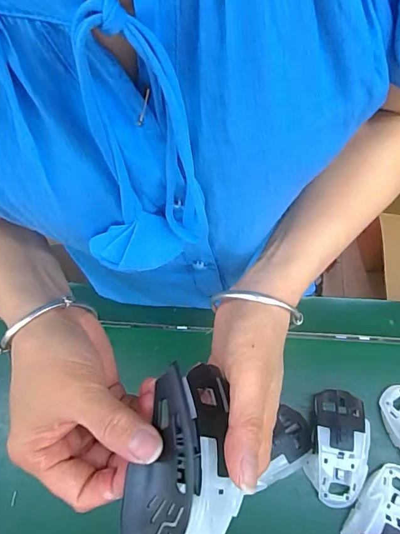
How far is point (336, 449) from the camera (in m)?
0.410
